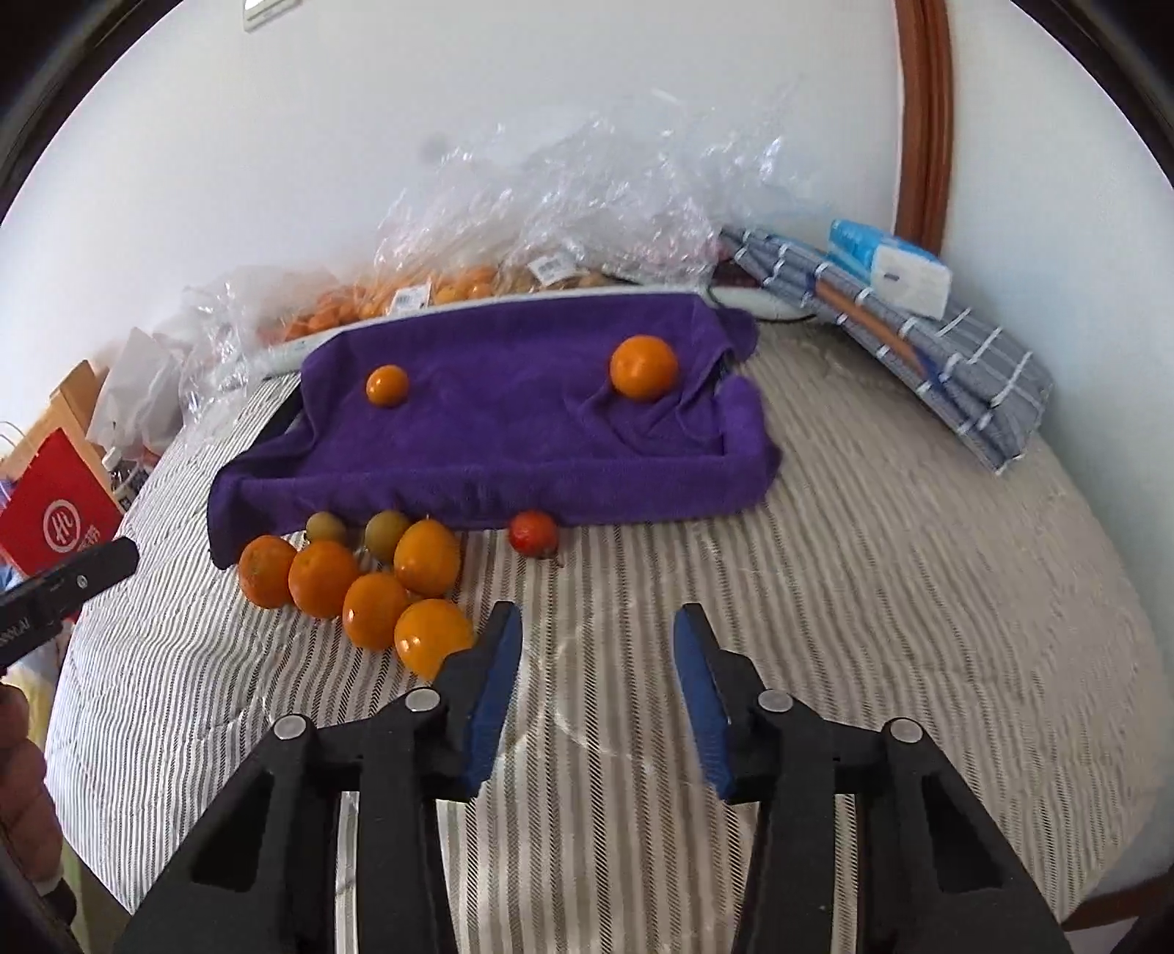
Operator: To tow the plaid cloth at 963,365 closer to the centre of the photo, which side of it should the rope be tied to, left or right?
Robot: Left
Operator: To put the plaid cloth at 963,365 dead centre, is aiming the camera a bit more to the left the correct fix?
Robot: No
